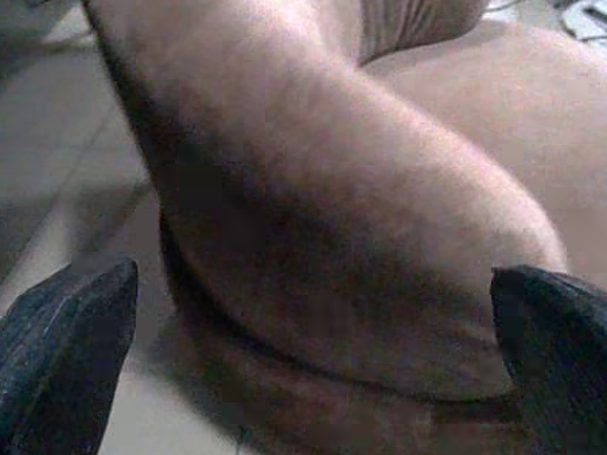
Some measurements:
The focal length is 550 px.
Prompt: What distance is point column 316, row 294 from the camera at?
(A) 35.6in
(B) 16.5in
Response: B

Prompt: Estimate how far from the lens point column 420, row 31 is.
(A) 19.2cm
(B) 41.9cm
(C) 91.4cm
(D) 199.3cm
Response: C

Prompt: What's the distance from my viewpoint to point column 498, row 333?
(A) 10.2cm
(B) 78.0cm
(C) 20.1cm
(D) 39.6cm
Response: A

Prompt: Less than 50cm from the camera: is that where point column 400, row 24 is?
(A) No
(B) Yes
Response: A

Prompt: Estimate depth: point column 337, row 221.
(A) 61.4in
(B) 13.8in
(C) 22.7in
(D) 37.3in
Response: B

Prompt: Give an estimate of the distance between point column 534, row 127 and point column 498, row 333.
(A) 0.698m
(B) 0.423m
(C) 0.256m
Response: A

